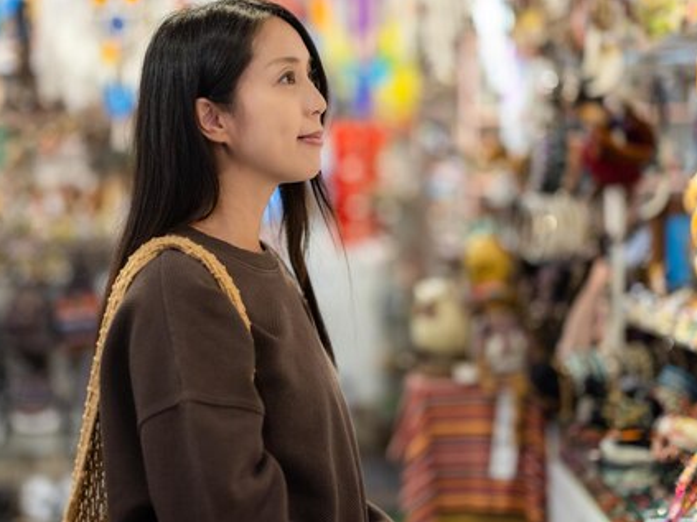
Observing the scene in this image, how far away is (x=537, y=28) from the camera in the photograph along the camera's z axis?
5.70m

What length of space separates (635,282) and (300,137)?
285 cm

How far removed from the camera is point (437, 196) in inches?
326

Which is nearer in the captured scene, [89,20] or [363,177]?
[89,20]

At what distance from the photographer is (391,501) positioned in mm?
6965

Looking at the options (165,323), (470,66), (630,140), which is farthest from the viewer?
(470,66)

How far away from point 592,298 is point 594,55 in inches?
32.1

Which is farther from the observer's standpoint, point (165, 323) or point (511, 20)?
point (511, 20)

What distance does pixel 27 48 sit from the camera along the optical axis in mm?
6439

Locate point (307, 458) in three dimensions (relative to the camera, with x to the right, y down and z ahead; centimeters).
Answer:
(-5, 26, 182)

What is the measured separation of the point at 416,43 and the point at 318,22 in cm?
65

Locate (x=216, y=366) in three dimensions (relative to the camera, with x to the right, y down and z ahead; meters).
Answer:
(-0.16, 0.13, 1.69)

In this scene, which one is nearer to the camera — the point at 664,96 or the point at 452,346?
the point at 664,96

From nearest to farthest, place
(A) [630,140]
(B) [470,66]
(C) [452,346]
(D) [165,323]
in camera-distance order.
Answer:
(D) [165,323] < (A) [630,140] < (C) [452,346] < (B) [470,66]

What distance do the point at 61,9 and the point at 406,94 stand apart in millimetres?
3611

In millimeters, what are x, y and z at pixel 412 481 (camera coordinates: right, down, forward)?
(228, 784, 4930)

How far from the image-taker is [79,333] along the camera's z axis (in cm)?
637

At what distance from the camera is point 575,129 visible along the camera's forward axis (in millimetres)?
4739

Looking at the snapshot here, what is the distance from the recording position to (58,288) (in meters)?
6.50

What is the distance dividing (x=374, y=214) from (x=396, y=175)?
29cm

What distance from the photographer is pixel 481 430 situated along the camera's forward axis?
15.9 ft

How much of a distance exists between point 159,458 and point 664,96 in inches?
123

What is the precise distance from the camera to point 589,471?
3.86m
